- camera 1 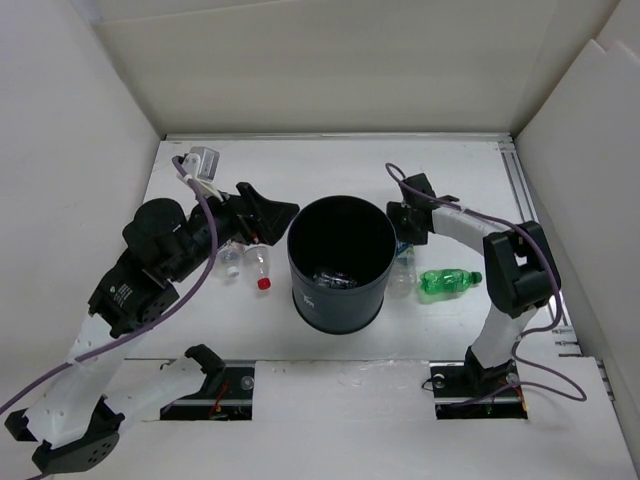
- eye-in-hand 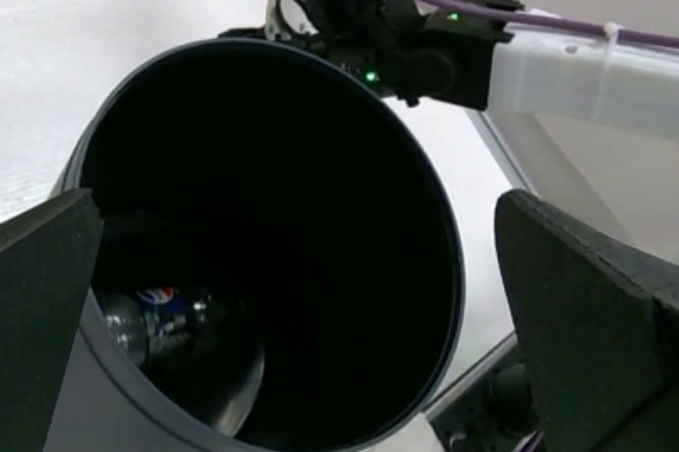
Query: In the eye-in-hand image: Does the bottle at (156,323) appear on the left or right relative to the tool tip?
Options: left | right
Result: left
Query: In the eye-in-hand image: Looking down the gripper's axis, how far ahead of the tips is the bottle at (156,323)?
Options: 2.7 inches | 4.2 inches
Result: 4.2 inches
